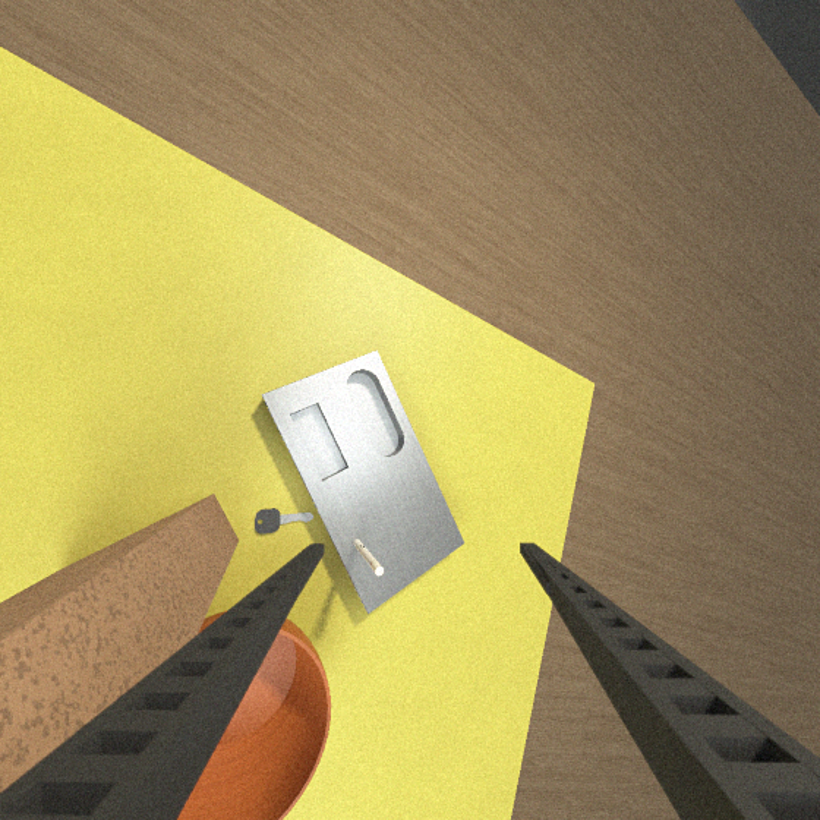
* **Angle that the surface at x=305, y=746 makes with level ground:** 79°
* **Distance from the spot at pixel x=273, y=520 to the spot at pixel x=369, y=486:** 83 mm
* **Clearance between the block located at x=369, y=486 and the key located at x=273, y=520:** 5 mm
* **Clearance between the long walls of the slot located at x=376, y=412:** 31 mm
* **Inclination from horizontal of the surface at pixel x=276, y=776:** 77°
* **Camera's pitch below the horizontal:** 67°
